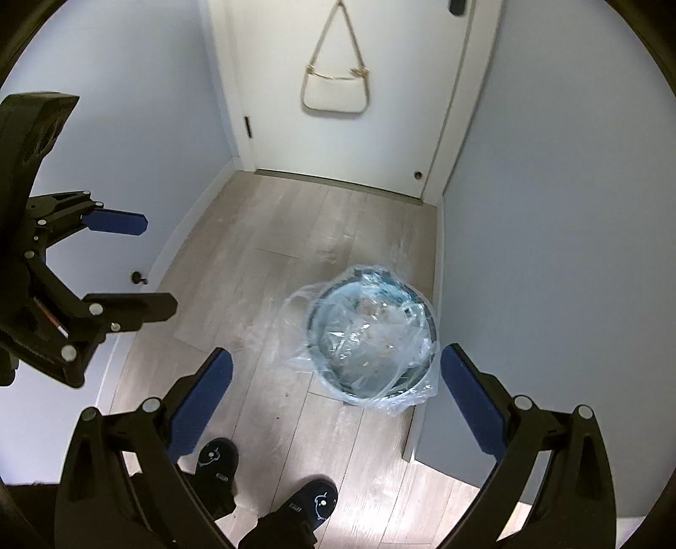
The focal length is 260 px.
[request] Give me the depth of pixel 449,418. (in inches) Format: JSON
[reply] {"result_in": 17.3}
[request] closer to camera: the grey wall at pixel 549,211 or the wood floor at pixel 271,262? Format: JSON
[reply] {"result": "grey wall"}
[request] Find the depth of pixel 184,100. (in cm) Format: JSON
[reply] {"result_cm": 61.3}
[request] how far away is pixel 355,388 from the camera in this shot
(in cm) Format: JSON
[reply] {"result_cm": 40.4}
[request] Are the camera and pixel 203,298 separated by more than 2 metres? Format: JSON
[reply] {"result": false}
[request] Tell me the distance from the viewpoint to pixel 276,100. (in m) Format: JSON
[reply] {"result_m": 0.762}
